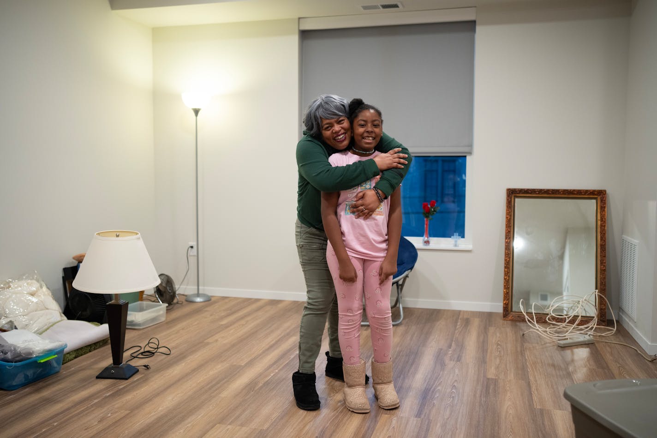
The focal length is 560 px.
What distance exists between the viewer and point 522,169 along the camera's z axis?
4352 millimetres

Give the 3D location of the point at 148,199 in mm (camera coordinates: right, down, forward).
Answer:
(-1629, -176, 5059)

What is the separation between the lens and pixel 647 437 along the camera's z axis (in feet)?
3.84

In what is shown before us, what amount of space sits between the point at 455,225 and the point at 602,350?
5.23 ft

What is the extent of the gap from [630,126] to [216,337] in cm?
328

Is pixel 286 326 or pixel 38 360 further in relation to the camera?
pixel 286 326

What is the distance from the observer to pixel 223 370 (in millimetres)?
3049

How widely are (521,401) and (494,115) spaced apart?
96.8 inches

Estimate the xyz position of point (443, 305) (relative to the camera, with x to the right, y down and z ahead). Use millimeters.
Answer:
(935, 704, 4551)

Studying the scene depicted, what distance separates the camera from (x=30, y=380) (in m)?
2.82

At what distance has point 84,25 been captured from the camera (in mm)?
4219

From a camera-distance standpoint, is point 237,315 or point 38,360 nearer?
point 38,360

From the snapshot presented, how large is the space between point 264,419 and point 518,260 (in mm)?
2621

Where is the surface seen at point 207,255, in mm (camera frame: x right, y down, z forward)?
(-1095, 331, 5062)

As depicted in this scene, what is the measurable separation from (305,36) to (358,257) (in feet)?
9.91

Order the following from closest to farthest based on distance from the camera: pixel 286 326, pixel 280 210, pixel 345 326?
pixel 345 326 < pixel 286 326 < pixel 280 210

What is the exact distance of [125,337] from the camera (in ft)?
11.3

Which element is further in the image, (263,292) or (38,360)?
(263,292)

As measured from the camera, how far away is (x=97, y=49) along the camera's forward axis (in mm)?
4367

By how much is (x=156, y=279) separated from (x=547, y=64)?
3.27 metres

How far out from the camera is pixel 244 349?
3.44 metres

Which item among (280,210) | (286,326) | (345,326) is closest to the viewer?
(345,326)

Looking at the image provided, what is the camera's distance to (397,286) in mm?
4246
